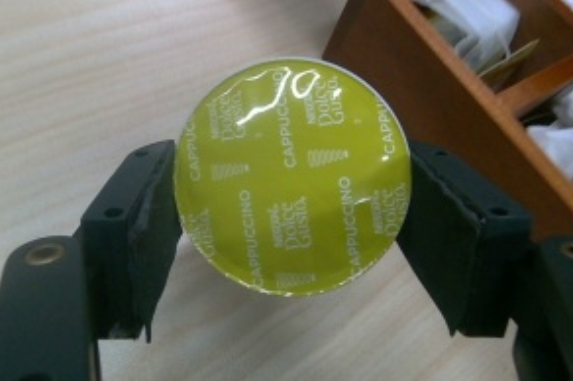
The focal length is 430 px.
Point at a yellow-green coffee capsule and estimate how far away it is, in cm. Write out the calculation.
Position in the image: (293, 173)
Edges: (292, 59), (292, 293)
Size in the image = 293 - 59 = 234 px
Real size ≈ 4.9 cm
Distance = focal length × real size / size in the image = 430 × 4.9 / 234 = 9.0 cm
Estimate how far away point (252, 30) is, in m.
0.197
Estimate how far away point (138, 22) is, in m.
0.189
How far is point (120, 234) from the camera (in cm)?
6.9
